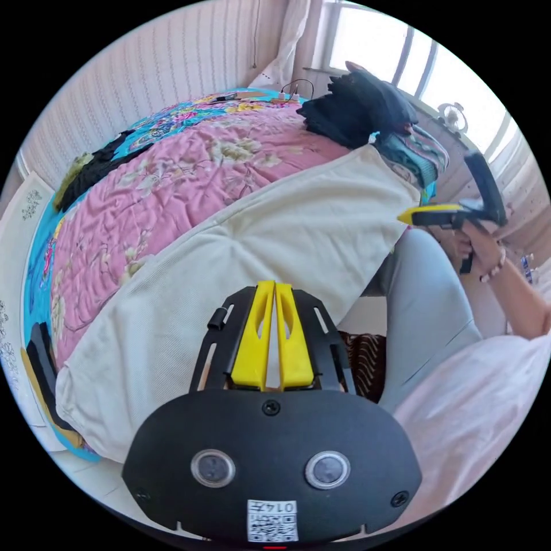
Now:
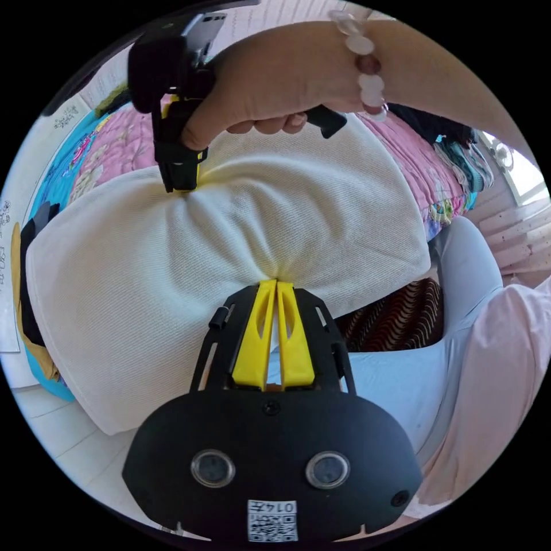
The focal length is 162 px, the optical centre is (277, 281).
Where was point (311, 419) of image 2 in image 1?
on the gripper
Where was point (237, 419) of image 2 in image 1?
on the gripper
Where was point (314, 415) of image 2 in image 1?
on the gripper
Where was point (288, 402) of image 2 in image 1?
on the gripper
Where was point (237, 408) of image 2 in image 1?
on the gripper
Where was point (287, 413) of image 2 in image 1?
on the gripper
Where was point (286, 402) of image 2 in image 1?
on the gripper
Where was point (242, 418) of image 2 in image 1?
on the gripper
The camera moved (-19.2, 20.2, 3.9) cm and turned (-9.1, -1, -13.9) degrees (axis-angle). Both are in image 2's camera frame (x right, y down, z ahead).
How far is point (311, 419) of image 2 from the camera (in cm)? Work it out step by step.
In image 1: it moves with the camera, so can't triangulate
Depth by eye ≈ 4.2 cm
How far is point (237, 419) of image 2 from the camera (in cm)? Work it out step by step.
In image 1: it moves with the camera, so can't triangulate
Depth by eye ≈ 4.2 cm
